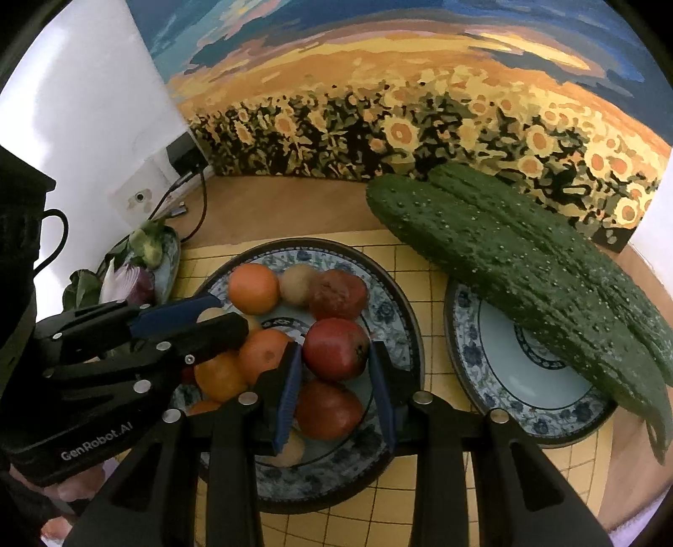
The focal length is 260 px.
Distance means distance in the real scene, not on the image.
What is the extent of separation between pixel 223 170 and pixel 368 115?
0.234 metres

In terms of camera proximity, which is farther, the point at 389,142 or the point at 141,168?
the point at 141,168

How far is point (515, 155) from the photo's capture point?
0.131 metres

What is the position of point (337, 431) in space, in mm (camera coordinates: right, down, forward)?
(0, 68, 103)

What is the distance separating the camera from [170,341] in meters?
0.095

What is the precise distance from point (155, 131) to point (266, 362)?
13.38 inches

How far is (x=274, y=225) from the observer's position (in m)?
0.232

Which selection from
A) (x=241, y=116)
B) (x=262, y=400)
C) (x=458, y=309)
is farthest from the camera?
(x=241, y=116)

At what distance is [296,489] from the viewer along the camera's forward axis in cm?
10.2

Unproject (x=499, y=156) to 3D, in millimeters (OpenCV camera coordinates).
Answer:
(114, -88, 139)

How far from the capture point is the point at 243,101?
0.194 metres

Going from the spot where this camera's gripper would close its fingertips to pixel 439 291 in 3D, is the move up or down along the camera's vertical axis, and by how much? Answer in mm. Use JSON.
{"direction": "up", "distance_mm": 31}

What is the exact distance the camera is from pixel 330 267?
170mm

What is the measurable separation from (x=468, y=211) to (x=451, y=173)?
1.46 inches

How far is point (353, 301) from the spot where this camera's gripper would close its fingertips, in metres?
0.028

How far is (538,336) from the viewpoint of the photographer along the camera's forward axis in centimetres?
9.4

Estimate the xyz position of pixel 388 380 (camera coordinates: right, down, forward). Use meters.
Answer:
(0.019, 0.036, 0.089)

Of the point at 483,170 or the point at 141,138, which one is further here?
the point at 141,138

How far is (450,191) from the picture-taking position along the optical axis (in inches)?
5.36

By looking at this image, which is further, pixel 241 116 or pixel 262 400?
pixel 241 116

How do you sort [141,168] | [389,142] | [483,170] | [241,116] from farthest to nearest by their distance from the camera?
[141,168]
[241,116]
[389,142]
[483,170]

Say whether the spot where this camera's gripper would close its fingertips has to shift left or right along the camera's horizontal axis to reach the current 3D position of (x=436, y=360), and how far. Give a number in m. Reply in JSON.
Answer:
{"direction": "right", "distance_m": 0.055}

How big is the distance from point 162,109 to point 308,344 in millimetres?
350

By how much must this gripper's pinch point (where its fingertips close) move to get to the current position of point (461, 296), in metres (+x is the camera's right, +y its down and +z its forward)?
(0.071, -0.028, 0.007)

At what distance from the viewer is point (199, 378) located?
0.128 m

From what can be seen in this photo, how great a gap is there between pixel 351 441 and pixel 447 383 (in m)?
0.060

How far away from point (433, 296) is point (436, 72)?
0.478 ft
